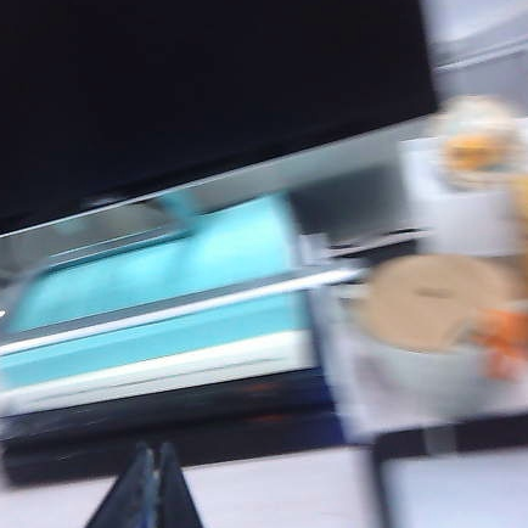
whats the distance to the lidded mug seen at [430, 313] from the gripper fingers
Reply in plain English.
The lidded mug seen at [430, 313] is located 312 mm from the end effector's fingertips.
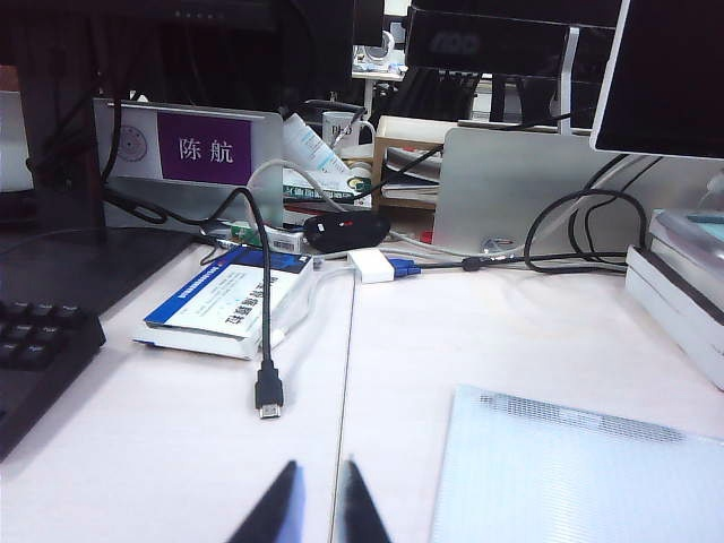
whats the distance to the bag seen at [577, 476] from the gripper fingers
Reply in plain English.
The bag seen at [577, 476] is located 296 mm from the end effector's fingertips.
